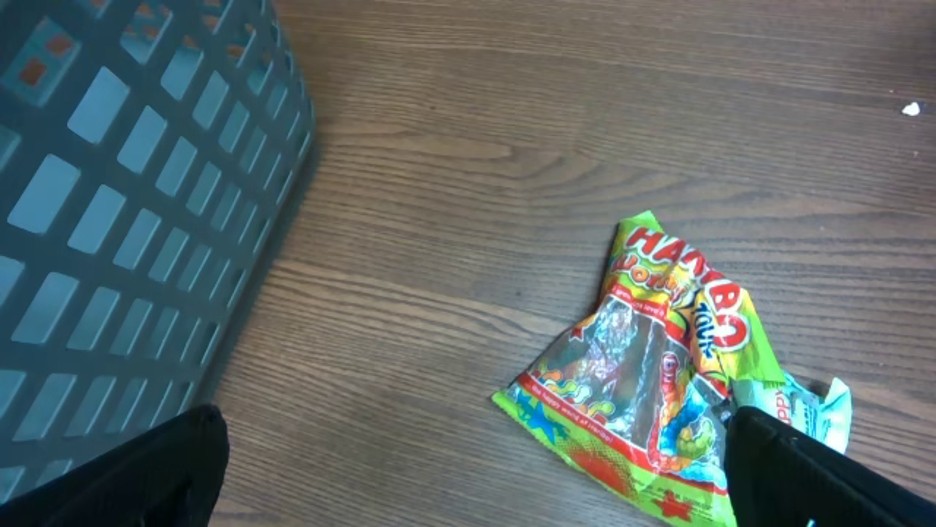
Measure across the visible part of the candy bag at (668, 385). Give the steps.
Physical span ≈ 13.5 cm
Endpoints: (598, 481), (739, 289)
Apparent span = √((739 - 598)² + (481 - 289)²) = 238 px
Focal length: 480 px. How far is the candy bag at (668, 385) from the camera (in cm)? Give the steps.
Distance = focal length × physical span / apparent span = 480 × 13.5 / 238 = 27.2 cm
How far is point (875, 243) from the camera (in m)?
0.314
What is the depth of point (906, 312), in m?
0.299
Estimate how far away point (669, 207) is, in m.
0.336
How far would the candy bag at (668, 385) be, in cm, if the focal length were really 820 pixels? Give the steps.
Distance = focal length × physical span / apparent span = 820 × 13.5 / 238 = 46.5 cm
